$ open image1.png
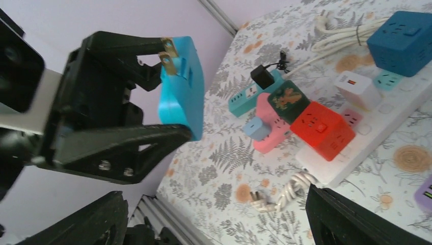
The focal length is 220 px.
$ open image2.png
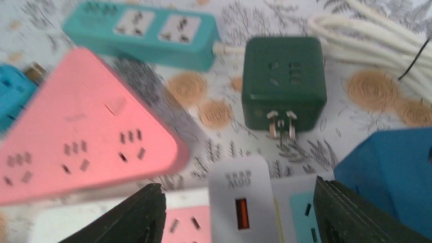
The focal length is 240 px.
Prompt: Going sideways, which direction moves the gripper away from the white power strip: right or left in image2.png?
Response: right

